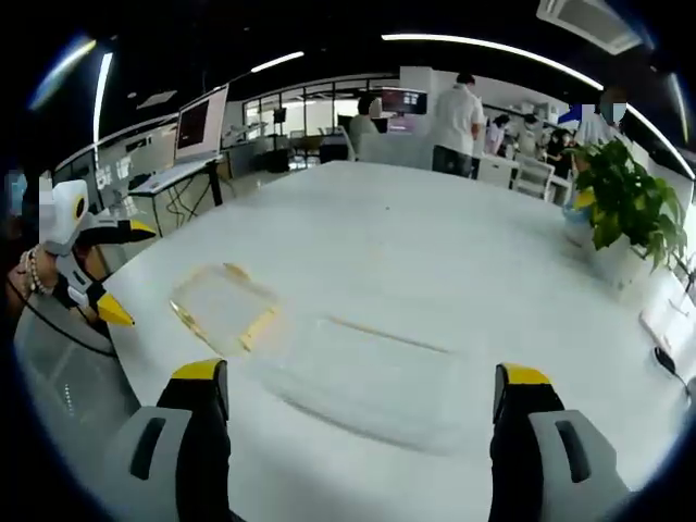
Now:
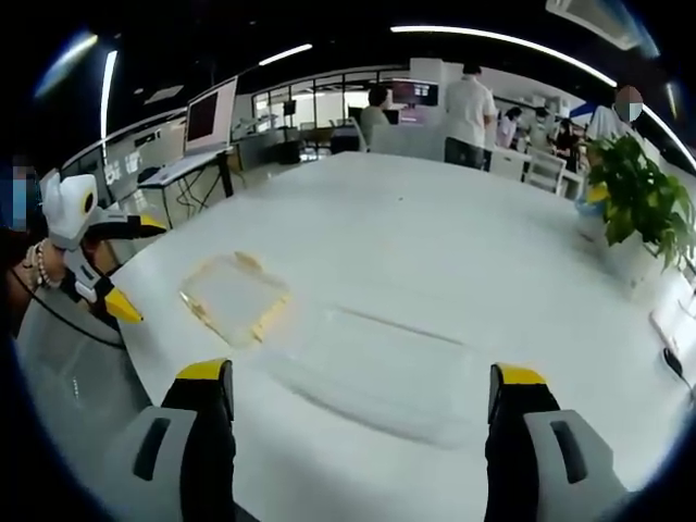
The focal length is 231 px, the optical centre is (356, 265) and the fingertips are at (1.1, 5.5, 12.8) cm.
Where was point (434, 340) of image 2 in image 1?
[422, 349]
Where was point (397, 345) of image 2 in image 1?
[385, 354]
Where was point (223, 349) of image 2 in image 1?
[214, 355]
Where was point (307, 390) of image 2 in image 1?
[296, 399]
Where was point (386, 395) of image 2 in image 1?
[376, 403]
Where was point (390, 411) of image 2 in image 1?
[381, 419]
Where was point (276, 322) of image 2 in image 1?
[265, 332]
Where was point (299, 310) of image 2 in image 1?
[287, 320]
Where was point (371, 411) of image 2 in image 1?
[361, 419]
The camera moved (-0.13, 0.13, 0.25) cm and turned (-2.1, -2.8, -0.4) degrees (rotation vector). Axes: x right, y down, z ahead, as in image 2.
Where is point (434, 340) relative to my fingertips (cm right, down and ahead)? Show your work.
In image 1: (422, 349)
Lens distortion: small
With the camera's turn undone = (422, 349) rotated by (2.1, 2.8, 0.4) degrees = (433, 341)
Parallax in x = 433 − 434 = -1 px, too small to triangulate
Depth by eye ≈ 21.8 cm
Right of the camera ≈ 8.0 cm
Down from the camera ≈ 7.7 cm
Offset = (right, down, depth) − fingertips = (8.0, 7.7, 21.8) − (1.1, 5.5, 12.8) = (6.9, 2.2, 9.0) cm
Is that point where the fingertips would close? no
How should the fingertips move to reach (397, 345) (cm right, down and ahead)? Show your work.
In image 1: (385, 354)
Lens distortion: small
With the camera's turn undone = (385, 354) rotated by (2.1, 2.8, 0.4) degrees = (395, 345)
Parallax in x = 395 − 397 = -2 px, too small to triangulate
Depth by eye ≈ 21.6 cm
Right of the camera ≈ 4.1 cm
Down from the camera ≈ 7.9 cm
Offset = (right, down, depth) − fingertips = (4.1, 7.9, 21.6) − (1.1, 5.5, 12.8) = (3.0, 2.4, 8.8) cm
Is that point where the fingertips would close? no
